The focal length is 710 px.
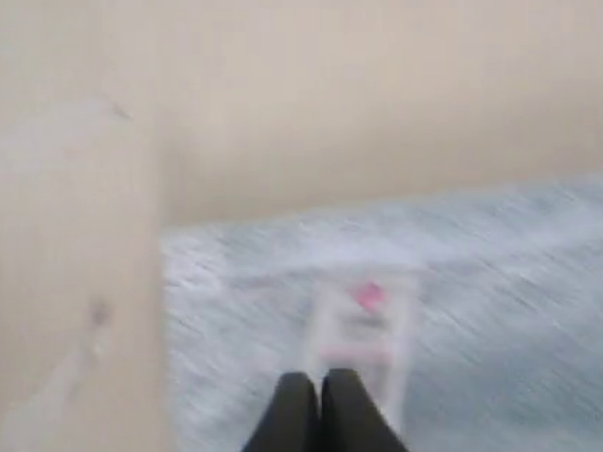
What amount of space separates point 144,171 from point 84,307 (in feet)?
0.17

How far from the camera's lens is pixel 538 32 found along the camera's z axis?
209 mm

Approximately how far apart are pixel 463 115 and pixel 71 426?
0.557 ft

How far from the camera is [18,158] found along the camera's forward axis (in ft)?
0.88

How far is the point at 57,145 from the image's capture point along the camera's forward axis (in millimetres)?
265

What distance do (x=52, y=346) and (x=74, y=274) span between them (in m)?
0.03

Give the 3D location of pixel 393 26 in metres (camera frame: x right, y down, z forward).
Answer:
(0.029, -0.062, 0.224)

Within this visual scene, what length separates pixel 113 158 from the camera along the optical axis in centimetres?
25.7

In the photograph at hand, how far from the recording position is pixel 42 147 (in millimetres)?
267

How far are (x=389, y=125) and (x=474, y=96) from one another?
0.087ft

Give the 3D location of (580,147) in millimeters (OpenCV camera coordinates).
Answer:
(78, -22, 199)

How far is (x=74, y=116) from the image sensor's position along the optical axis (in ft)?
0.87

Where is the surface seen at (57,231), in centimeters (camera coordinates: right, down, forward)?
(-8.8, 0.2, 26.2)

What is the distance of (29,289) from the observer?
0.865 ft

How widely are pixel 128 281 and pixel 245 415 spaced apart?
0.06 meters

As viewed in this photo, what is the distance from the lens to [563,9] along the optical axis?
0.21 m

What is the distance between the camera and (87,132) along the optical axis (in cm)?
26.2

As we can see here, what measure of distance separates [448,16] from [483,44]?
0.048ft
